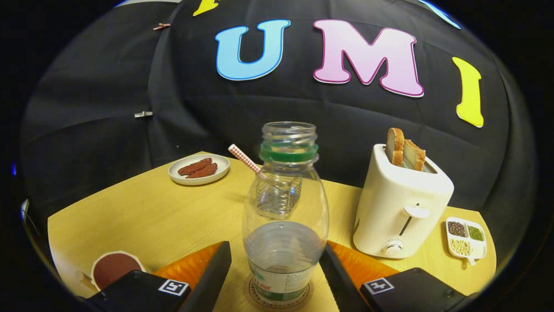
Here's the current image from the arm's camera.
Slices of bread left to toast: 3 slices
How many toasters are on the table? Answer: One toaster
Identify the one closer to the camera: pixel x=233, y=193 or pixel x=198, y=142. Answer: pixel x=233, y=193
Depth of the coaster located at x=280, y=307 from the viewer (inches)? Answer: 4.9
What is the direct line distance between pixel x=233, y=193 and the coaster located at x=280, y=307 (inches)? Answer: 12.9
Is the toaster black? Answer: No, the toaster is white.
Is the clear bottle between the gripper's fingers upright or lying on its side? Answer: The bottle is upright.
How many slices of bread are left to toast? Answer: There are 3 slices left to toast.
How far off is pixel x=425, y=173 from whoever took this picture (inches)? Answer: 7.0
